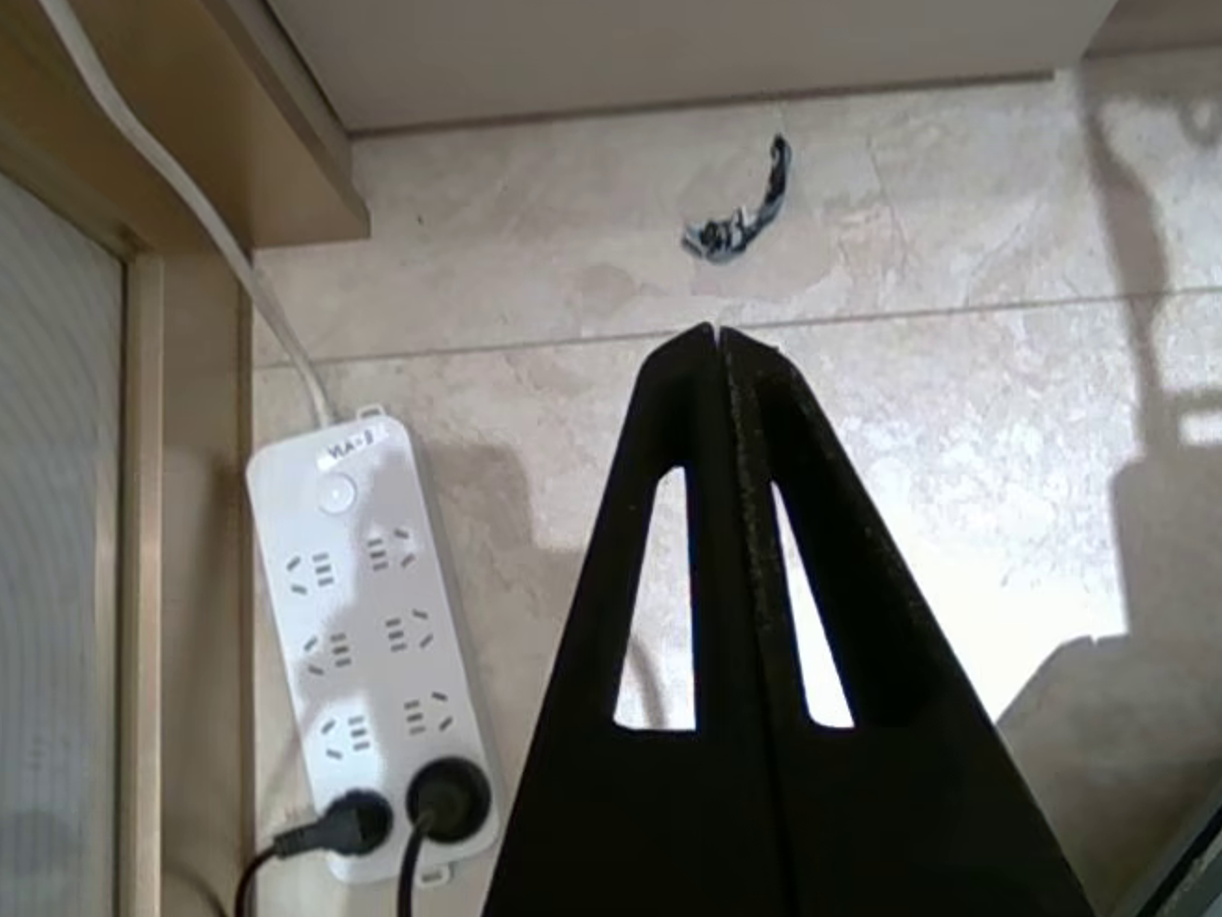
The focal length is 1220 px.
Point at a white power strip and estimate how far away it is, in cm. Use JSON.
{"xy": [384, 709], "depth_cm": 56.6}
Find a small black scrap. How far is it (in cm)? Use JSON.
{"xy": [715, 239], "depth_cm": 63.9}
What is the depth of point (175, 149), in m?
0.533
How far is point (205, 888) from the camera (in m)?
0.533
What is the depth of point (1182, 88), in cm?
64.6
